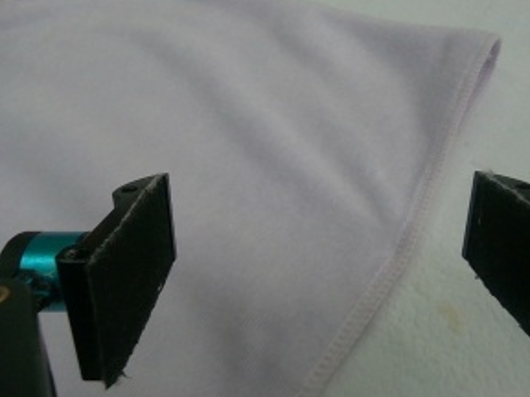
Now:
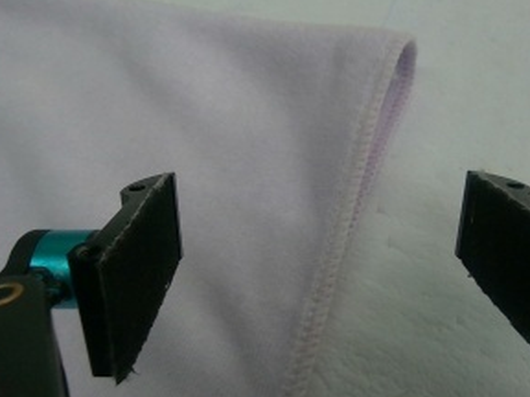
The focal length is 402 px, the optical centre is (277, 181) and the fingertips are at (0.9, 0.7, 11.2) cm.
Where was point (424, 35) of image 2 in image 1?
[507, 36]
